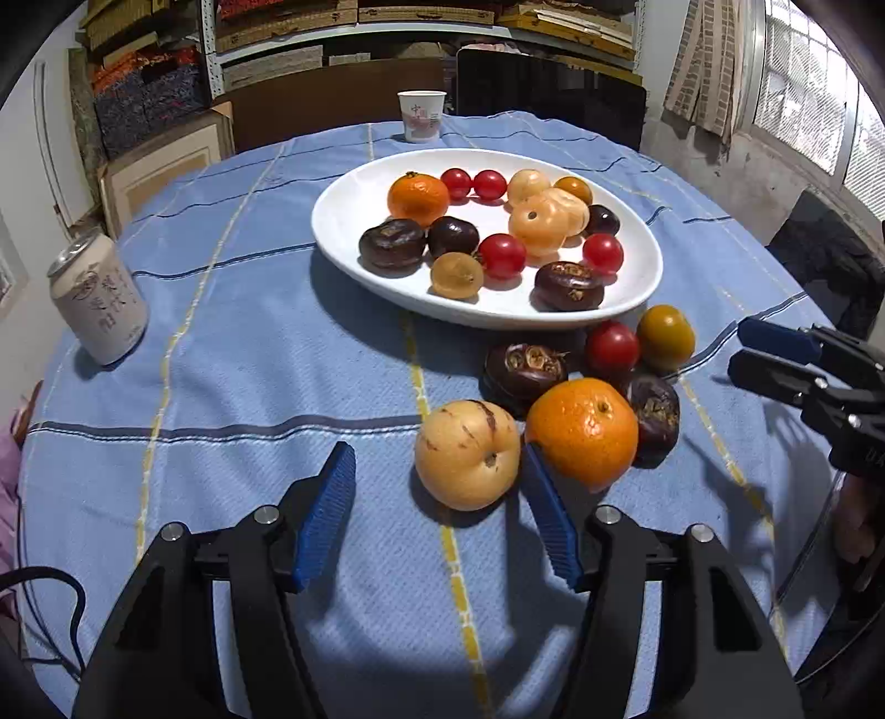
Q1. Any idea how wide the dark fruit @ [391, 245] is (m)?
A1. 0.040 m

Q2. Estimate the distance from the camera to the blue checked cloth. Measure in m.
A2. 0.171 m

